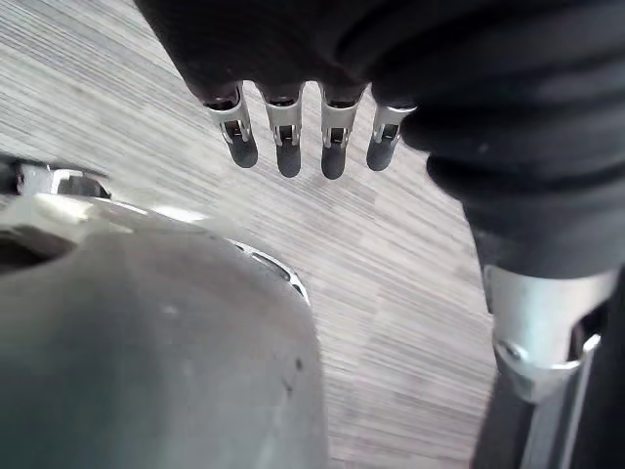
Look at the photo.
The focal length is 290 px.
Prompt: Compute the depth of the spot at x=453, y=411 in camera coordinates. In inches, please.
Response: Estimated at 30.9 inches.

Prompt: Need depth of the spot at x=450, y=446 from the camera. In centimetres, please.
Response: 77.8 centimetres or so.

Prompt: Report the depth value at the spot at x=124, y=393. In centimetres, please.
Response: Roughly 7.3 centimetres.

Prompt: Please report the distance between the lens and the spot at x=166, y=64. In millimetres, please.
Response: The spot at x=166, y=64 sits about 556 millimetres away.

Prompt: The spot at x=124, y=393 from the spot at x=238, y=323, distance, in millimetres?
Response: That's roughly 48 millimetres.

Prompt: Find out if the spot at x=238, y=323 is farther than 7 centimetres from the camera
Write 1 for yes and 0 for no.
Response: 1

